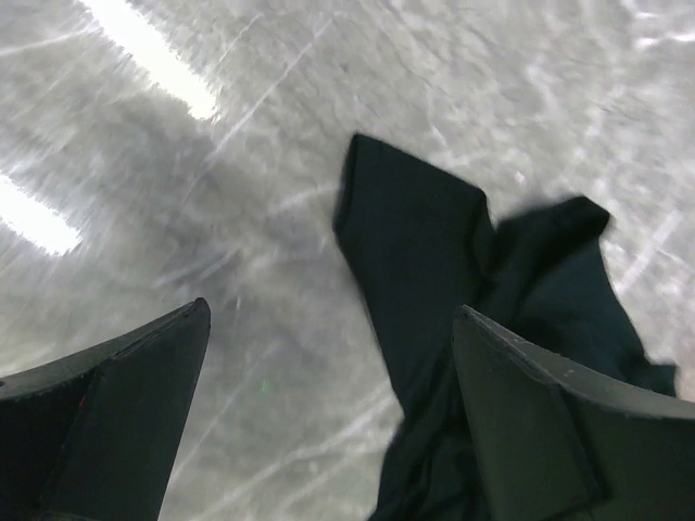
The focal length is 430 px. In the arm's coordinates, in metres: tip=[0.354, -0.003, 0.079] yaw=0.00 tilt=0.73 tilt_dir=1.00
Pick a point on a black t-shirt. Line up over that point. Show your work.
Black t-shirt: at (424, 239)
Spot straight below the gripper: (274, 263)
Gap right in the picture ≈ 0.085 m
Gap up in the picture ≈ 0.005 m
Picture right, in the arm's axes = (cos(yaw), sin(yaw)) = (cos(0.00), sin(0.00)) = (1.000, 0.000)
Picture up, in the arm's axes = (-sin(yaw), cos(yaw)) = (0.000, 1.000)
Move = gap right × picture right + gap up × picture up = 0.085 × (1.000, 0.000) + 0.005 × (0.000, 1.000) = (0.085, 0.005) m
Target = tip + move = (0.354, -0.003) + (0.085, 0.005) = (0.439, 0.002) m
Length of the move = √(0.085² + 0.005²) = 0.085 m
Lined up before the move (within 0.02 m)? 0.085 ≥ 0.02, so no
